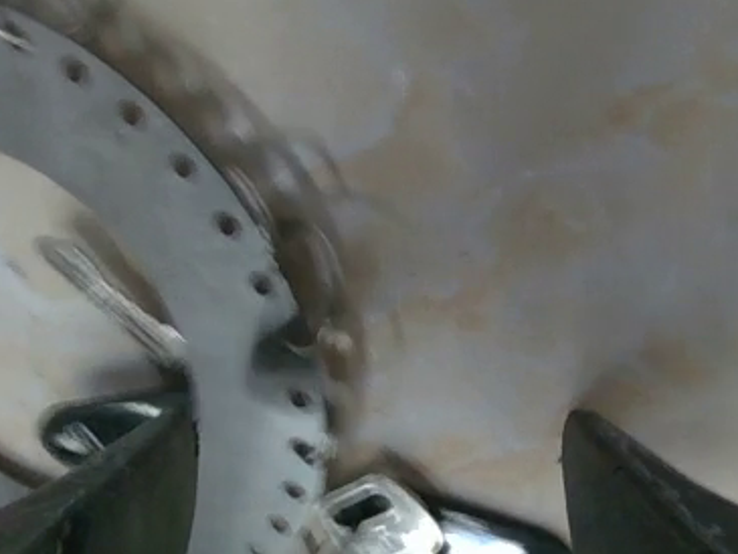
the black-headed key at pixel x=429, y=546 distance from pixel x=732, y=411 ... 2.6 in
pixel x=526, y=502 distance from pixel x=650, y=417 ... 1.2 in
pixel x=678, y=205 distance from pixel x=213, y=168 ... 2.9 in
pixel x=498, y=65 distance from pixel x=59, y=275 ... 3.9 in
